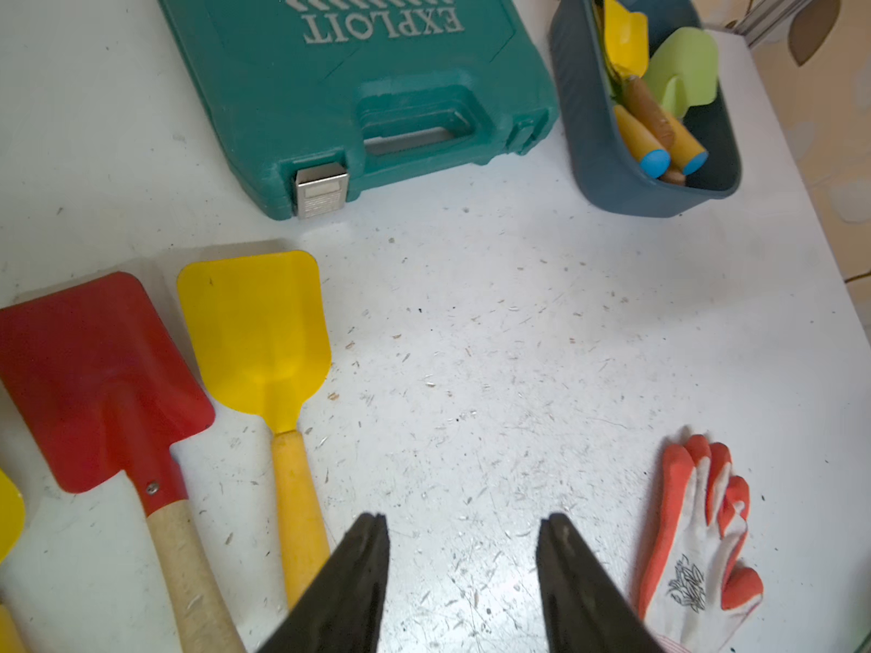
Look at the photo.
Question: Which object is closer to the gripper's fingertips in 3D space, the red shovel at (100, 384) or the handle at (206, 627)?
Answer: handle

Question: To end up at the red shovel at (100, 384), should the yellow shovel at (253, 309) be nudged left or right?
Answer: left

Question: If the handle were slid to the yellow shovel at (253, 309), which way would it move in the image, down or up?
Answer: up

